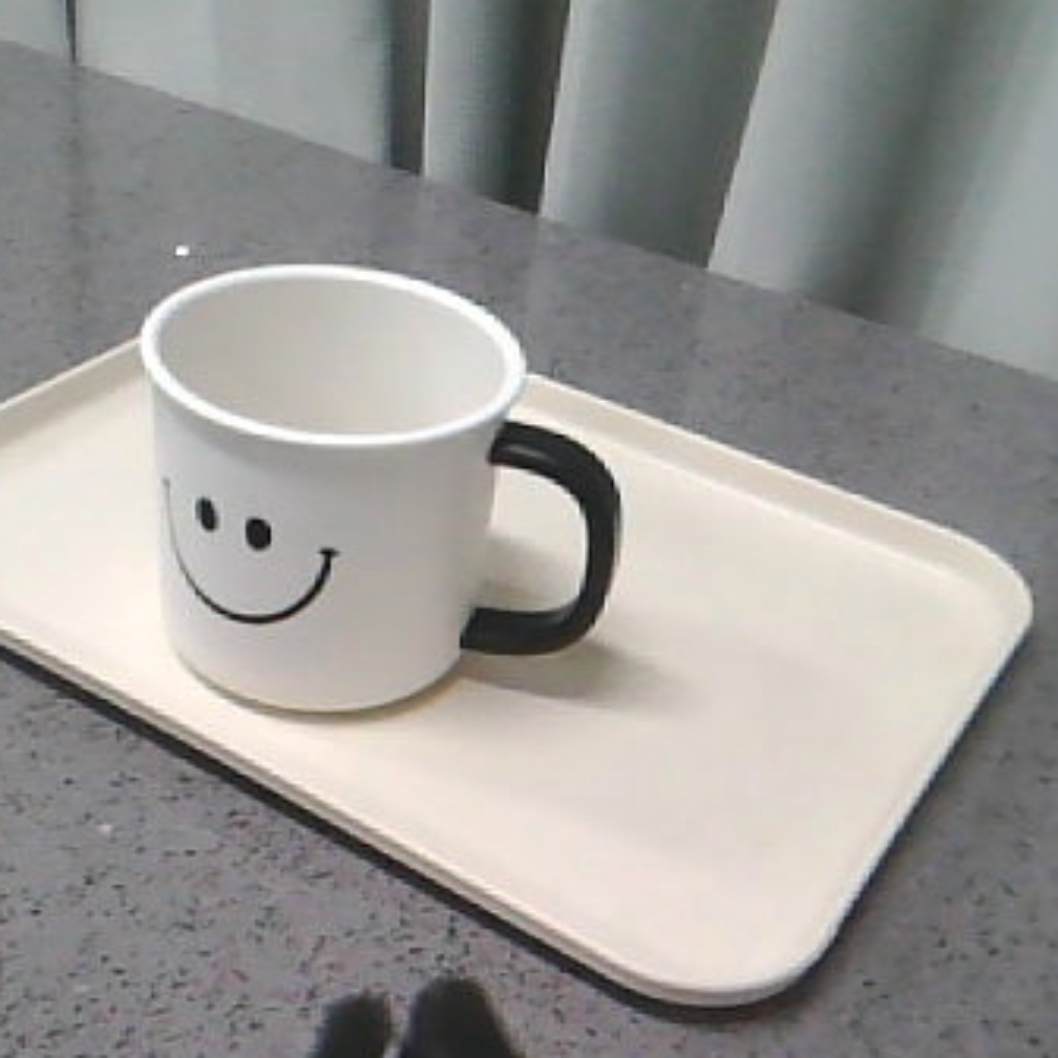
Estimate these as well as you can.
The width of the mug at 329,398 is 107 mm.
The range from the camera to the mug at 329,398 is 429 mm.
